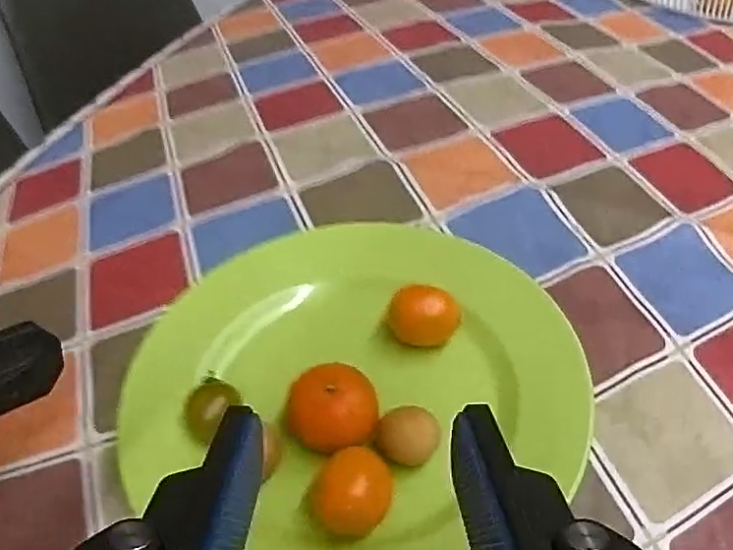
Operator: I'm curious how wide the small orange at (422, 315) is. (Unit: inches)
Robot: 1.4 in
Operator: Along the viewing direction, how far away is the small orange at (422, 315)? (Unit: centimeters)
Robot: 28.6 cm
